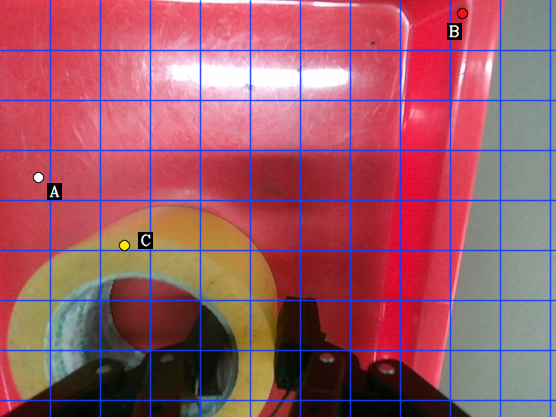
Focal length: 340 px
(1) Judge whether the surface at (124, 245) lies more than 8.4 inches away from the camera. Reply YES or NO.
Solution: NO
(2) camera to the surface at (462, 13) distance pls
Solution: Looks like 5.0 inches.
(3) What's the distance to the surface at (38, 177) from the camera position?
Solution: The camera is 6.5 inches from the surface at (38, 177).
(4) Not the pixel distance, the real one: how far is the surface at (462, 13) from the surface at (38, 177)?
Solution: About 7.9 inches apart.
